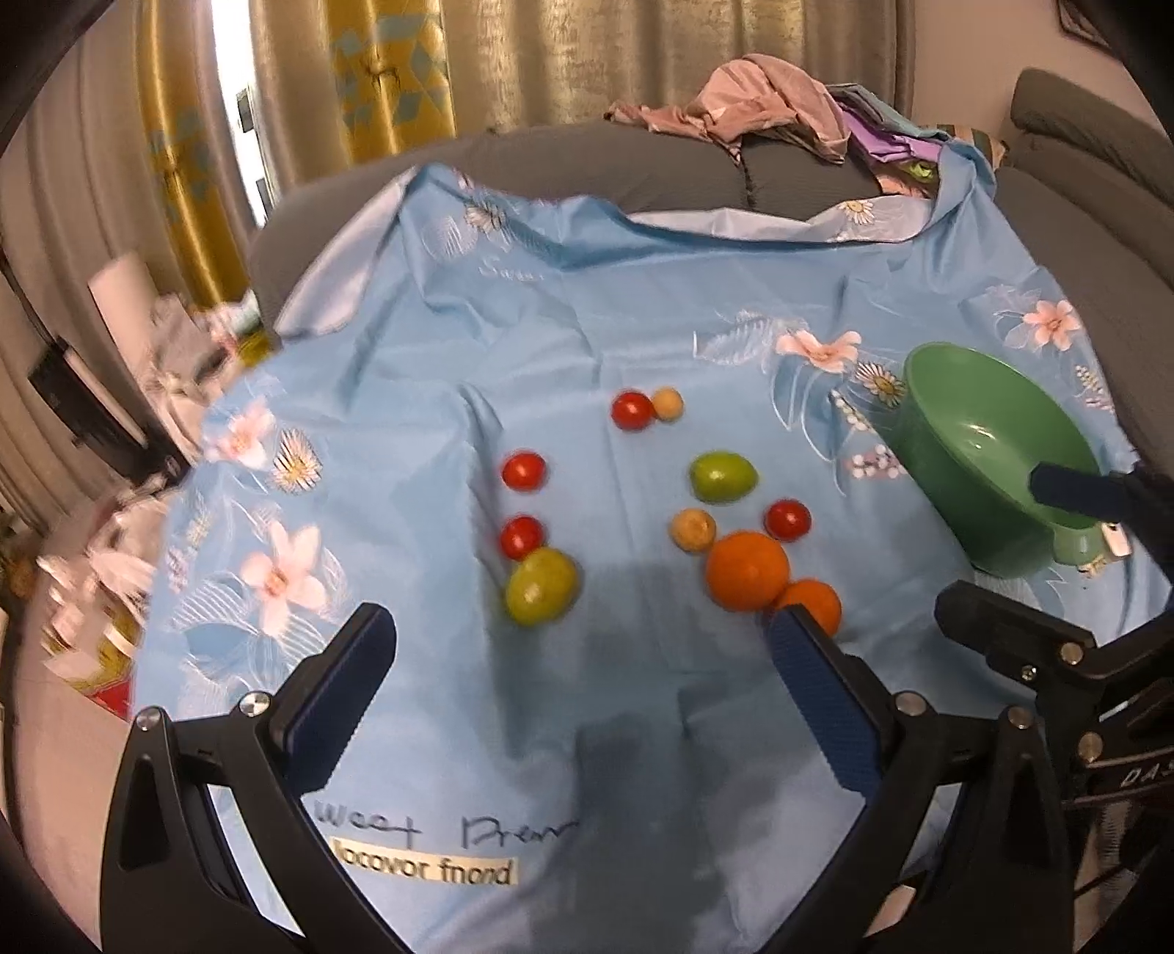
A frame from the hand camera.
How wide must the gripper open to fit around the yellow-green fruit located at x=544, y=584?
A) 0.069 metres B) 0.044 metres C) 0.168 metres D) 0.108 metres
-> B)
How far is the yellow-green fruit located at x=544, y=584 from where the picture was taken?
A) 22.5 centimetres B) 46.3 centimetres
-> A)
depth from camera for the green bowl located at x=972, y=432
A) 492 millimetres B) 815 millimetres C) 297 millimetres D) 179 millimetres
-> C)
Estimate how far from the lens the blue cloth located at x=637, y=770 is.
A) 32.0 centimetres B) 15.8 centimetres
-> B)
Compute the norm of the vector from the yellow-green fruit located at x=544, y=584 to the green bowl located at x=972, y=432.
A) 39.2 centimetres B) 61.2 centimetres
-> A)
